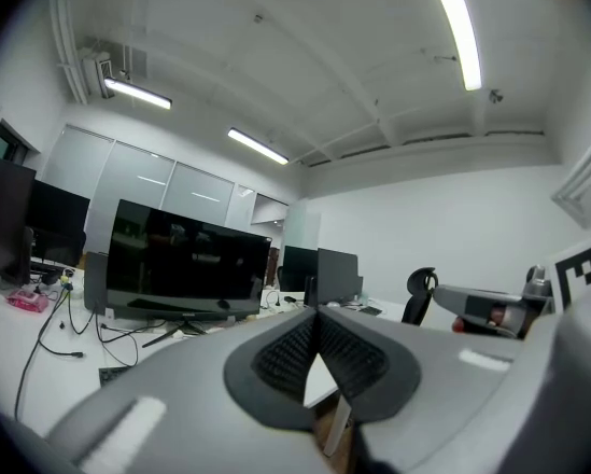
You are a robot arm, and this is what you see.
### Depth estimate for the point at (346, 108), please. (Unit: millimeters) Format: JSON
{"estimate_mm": 2052}

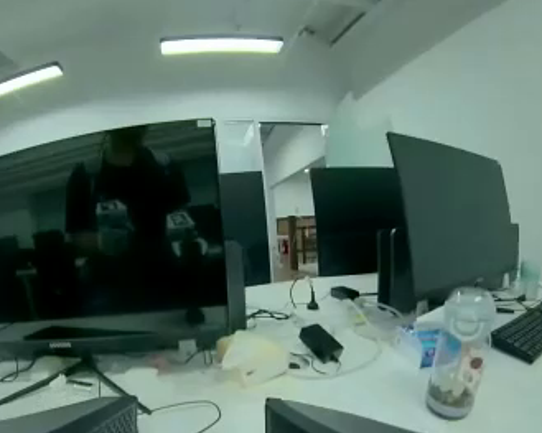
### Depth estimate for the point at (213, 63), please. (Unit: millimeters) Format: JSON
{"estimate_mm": 2876}

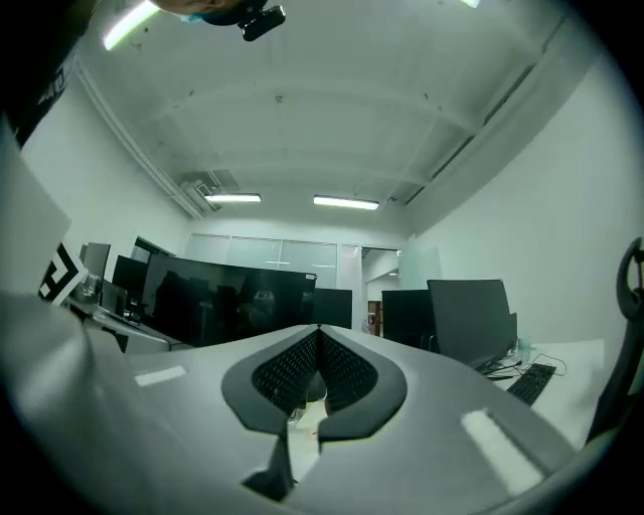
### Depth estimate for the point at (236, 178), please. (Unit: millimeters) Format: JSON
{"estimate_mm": 2863}

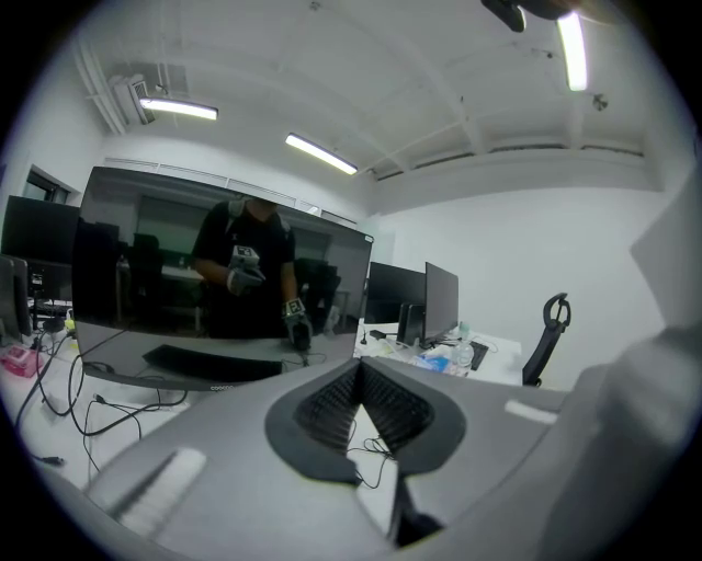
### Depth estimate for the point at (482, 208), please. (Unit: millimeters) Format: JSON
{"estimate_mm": 1769}

